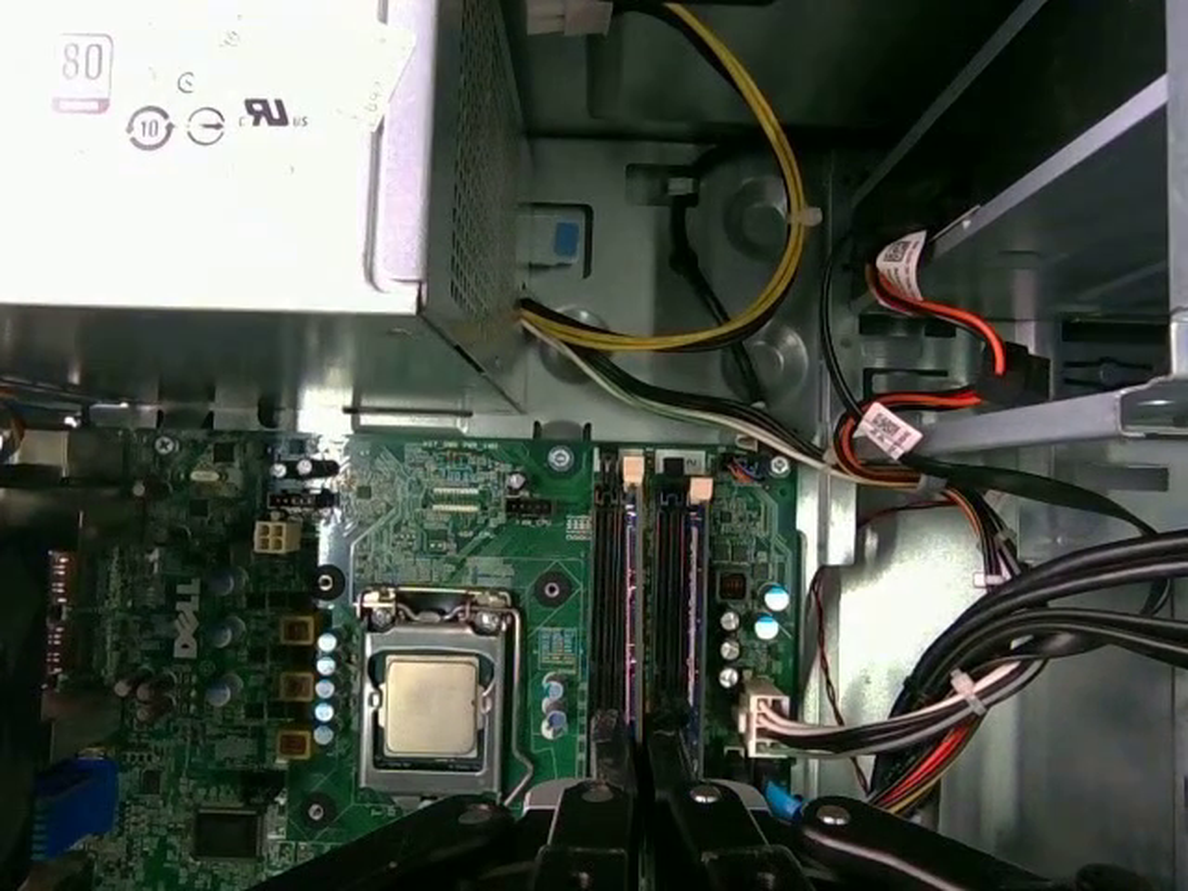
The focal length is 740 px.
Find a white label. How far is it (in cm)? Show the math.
Pixel: (880, 426)
Edge pixels: (864, 417), (911, 447)
Apparent size = sqrt((911 - 864)^2 + (447 - 417)^2) = 56 px
Actual size ≈ 1.3 cm
Distance from the camera = focal length * actual size / apparent size = 740 * 1.3 / 56 = 17.2 cm
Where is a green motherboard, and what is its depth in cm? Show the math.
Pixel: (219, 617)
Edge pixels: (71, 659), (795, 671)
Apparent size = sqrt((795 - 71)^2 + (671 - 659)^2) = 724 px
Actual size ≈ 23.9 cm
Distance from the camera = focal length * actual size / apparent size = 740 * 23.9 / 724 = 24.4 cm
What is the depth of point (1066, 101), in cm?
13.6
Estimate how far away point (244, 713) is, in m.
0.24
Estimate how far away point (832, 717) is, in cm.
24.9
